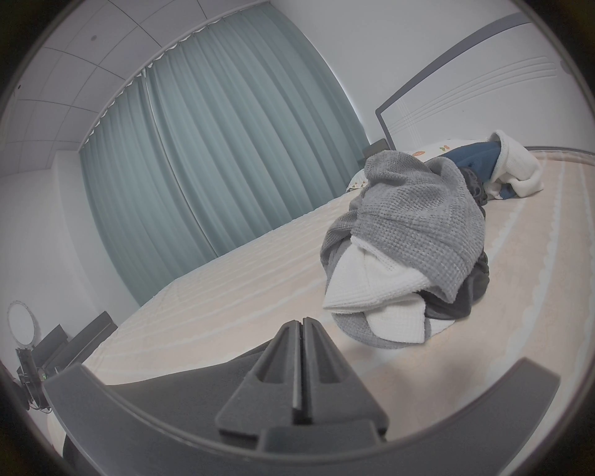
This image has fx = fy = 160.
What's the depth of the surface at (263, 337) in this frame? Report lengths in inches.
Looks like 7.5 in.
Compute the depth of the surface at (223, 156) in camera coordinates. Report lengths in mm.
Roughly 1184 mm.
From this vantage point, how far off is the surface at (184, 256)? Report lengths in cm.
I'd estimate 139.5 cm.
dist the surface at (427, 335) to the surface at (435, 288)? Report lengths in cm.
Straight line: 5.2 cm.
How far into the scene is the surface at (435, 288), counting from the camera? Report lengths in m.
0.080 m.
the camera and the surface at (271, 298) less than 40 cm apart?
Yep
